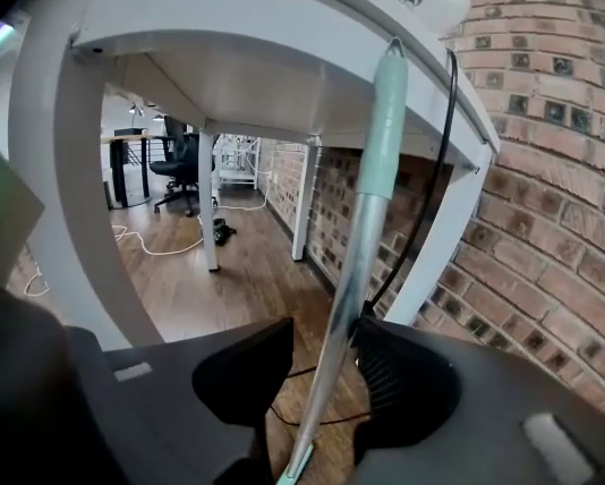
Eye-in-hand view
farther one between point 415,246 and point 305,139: Point 305,139.
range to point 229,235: 128.4 centimeters.
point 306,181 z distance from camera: 87.2 centimeters.
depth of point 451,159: 20.9 centimeters.
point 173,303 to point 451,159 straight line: 104.1 centimeters.
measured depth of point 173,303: 67.2 centimeters.
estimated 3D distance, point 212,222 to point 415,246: 85.6 centimeters.
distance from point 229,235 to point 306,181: 75.9 centimeters.
